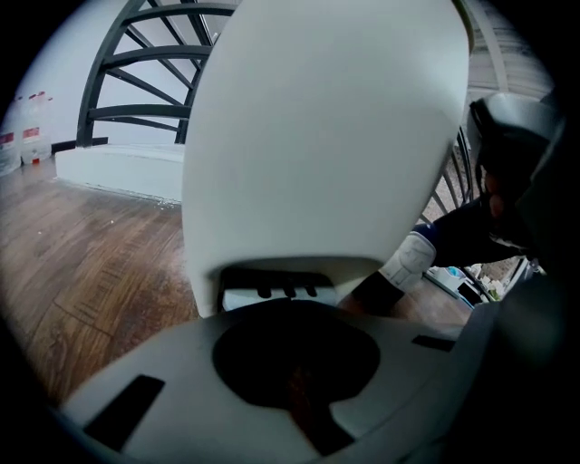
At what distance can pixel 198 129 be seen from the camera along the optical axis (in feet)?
0.186

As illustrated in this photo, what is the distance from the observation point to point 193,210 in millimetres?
62

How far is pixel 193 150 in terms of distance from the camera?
59 millimetres

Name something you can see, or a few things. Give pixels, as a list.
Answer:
- pedal (272, 295)

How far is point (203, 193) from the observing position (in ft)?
0.200
